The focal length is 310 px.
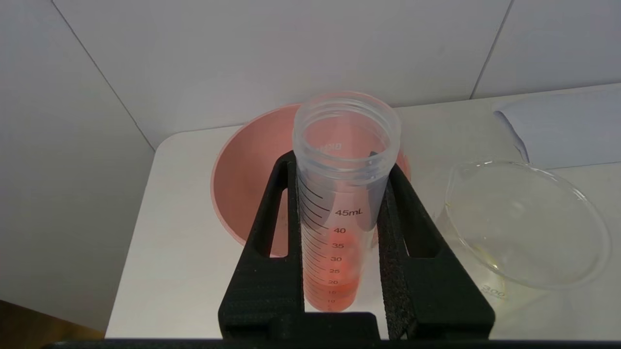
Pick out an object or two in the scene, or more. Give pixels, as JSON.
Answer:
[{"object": "clear graduated tube", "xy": [339, 203]}]

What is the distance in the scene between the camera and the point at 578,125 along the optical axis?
340 millimetres

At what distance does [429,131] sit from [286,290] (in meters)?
0.328

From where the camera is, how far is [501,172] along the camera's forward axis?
7.84 inches

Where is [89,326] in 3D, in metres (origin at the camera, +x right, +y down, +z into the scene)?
(-0.570, 0.405, 0.813)

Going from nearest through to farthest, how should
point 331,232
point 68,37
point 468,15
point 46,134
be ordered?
point 331,232
point 68,37
point 468,15
point 46,134

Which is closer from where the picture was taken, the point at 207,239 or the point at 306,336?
the point at 306,336

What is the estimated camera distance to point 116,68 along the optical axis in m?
0.296

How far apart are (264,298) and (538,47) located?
41.1cm

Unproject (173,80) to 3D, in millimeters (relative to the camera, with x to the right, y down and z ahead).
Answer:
(-136, -94, 318)

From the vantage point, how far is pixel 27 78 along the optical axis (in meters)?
0.286

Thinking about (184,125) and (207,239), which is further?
(184,125)

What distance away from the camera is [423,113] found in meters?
0.374

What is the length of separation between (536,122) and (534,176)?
20.4 cm

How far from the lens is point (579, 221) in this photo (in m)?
0.174

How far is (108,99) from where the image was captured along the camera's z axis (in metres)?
0.320

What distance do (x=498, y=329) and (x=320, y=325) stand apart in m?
0.242

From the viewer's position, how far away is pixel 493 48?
33.5cm
